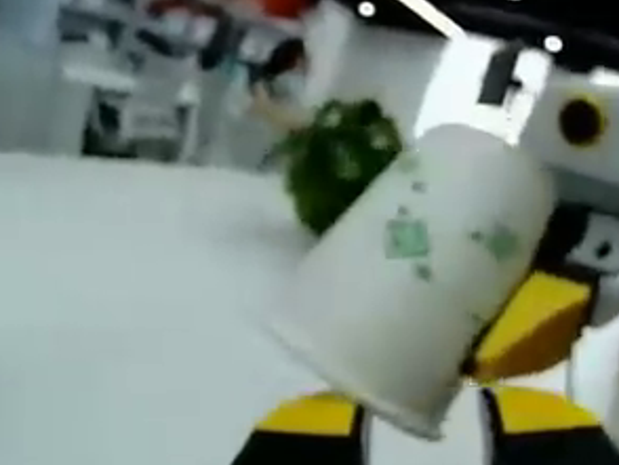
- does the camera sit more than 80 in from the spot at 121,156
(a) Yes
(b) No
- (a) Yes
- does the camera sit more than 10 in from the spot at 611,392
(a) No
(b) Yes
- (b) Yes
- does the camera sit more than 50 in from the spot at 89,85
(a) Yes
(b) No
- (a) Yes
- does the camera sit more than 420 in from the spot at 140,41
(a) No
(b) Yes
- (a) No
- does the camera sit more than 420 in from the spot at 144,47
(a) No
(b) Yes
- (a) No
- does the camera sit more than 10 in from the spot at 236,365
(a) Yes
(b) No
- (a) Yes
